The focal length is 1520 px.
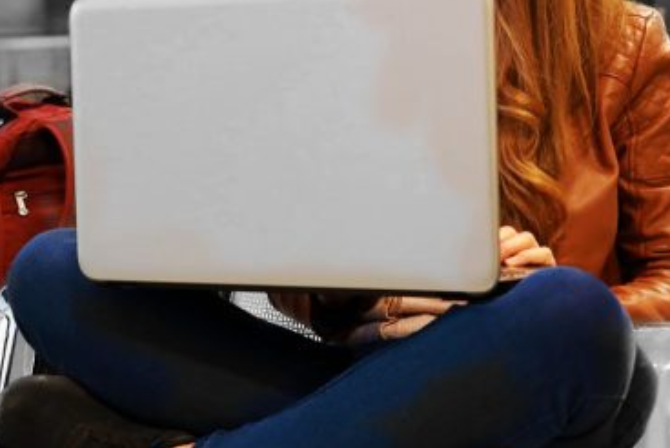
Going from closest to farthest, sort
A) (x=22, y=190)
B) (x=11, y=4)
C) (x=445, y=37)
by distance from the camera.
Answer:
(x=445, y=37) < (x=22, y=190) < (x=11, y=4)

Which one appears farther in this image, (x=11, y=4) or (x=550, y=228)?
(x=11, y=4)

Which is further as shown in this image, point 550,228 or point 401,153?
point 550,228

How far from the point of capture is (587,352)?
44.8 inches

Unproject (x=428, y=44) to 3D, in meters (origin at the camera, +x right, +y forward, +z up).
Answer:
(0.06, 1.06, 0.12)

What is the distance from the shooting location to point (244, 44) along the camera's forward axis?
3.63 feet

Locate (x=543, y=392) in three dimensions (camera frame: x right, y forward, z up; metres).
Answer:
(0.15, 1.15, -0.12)

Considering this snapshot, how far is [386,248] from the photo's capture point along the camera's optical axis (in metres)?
1.09

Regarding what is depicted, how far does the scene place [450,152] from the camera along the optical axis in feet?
3.52

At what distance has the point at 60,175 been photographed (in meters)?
1.81

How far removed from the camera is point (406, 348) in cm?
118

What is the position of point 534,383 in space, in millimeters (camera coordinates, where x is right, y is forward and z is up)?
(146, 1146, -117)

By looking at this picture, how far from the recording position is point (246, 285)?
44.6 inches

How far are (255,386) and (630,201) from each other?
0.42 m

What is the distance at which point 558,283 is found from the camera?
1149 mm

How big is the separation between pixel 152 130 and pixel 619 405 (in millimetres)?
409

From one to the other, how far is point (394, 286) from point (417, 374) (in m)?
0.10

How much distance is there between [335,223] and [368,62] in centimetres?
12

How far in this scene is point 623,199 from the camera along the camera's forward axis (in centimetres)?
146

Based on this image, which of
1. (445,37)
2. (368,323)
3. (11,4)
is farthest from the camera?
(11,4)

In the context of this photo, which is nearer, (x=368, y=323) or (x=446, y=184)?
(x=446, y=184)

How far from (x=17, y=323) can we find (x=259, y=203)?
0.35 meters

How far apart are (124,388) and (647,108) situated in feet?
1.80
